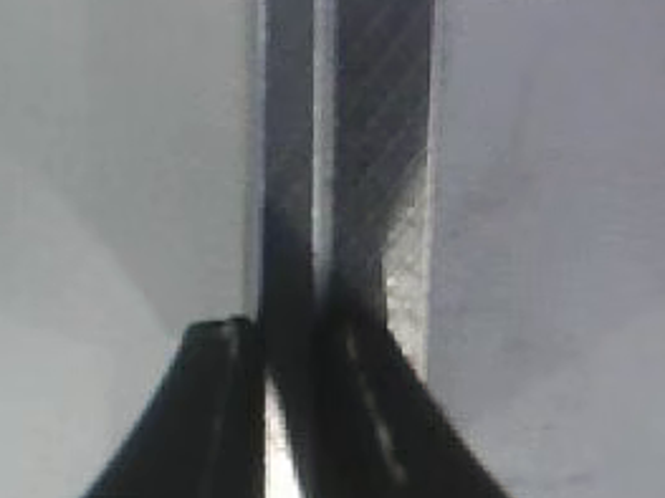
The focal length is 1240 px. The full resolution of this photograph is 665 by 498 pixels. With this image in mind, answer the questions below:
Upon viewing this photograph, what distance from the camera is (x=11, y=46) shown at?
0.409 feet

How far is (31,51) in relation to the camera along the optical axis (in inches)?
4.93

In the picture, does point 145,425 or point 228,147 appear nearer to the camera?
point 145,425

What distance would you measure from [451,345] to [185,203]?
1.28 inches

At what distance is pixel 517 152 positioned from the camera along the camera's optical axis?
0.424 feet

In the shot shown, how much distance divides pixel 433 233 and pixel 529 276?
12 mm

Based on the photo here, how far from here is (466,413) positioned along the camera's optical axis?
141 mm

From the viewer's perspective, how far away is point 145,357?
5.57 inches

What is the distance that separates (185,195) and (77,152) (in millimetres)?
12

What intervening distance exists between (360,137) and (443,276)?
0.018 metres

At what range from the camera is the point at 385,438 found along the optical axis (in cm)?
9.6

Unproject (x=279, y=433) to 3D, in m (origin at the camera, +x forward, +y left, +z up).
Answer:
(0.136, 0.006, -0.019)

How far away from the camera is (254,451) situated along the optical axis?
3.92 inches

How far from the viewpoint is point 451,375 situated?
13.9 centimetres

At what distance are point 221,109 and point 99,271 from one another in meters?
0.023

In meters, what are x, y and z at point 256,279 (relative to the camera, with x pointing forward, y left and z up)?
(0.133, 0.008, -0.003)

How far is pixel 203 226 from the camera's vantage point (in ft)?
0.443

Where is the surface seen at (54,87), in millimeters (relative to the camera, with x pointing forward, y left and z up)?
(127, 29, 17)

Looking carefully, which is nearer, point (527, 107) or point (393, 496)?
point (393, 496)
